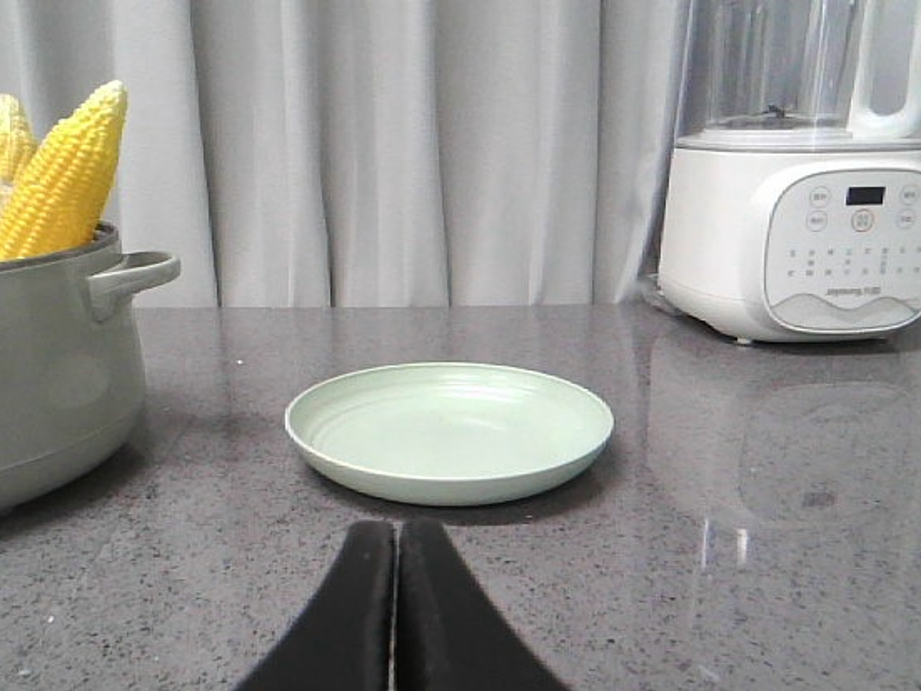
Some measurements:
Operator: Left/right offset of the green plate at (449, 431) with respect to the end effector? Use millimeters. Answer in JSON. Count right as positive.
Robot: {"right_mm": 36}
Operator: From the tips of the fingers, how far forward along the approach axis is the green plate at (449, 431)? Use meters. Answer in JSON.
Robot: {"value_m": 0.375}
